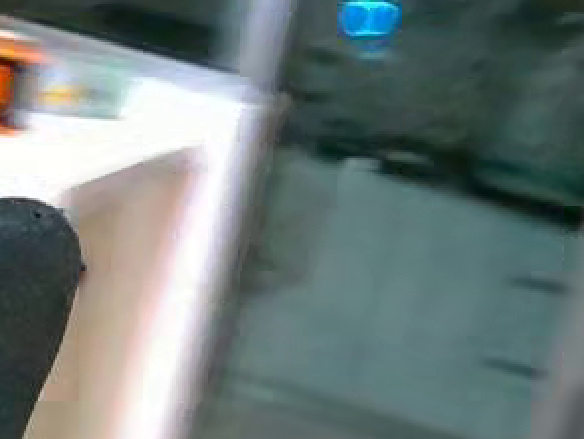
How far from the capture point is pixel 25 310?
0.088m

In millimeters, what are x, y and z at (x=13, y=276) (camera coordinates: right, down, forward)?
(-29, 6, 84)

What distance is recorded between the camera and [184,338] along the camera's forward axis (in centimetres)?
113.2

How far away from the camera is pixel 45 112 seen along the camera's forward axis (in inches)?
36.59

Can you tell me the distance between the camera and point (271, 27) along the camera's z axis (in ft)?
3.718

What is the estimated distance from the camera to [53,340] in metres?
0.101

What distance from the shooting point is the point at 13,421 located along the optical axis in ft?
0.282

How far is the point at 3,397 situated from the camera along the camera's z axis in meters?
0.082

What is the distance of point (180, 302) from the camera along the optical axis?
3.676 feet

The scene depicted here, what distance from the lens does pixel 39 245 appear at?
0.301 feet
